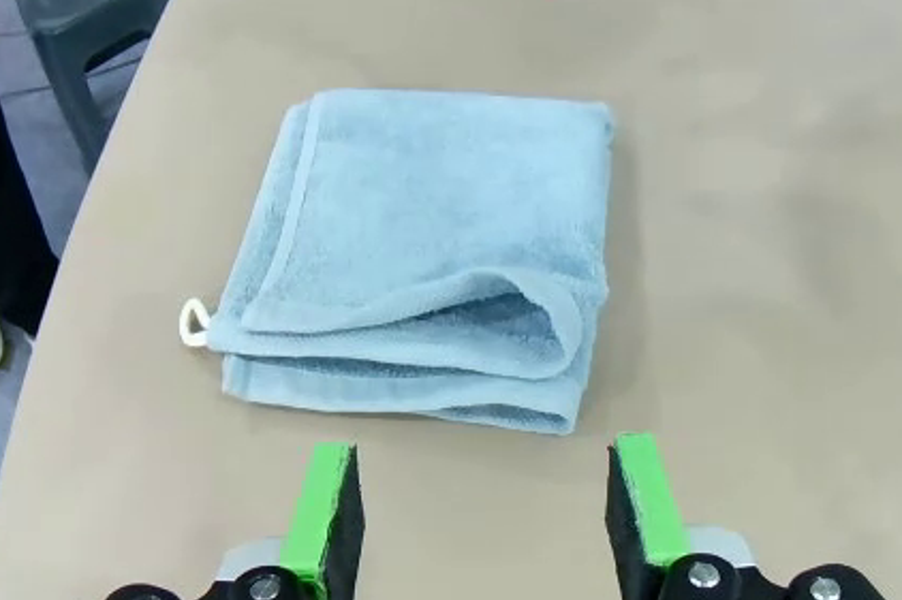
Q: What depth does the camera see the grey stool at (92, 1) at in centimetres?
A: 121.7
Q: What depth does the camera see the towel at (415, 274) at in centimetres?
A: 37.8
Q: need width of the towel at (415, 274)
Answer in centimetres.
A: 18.4
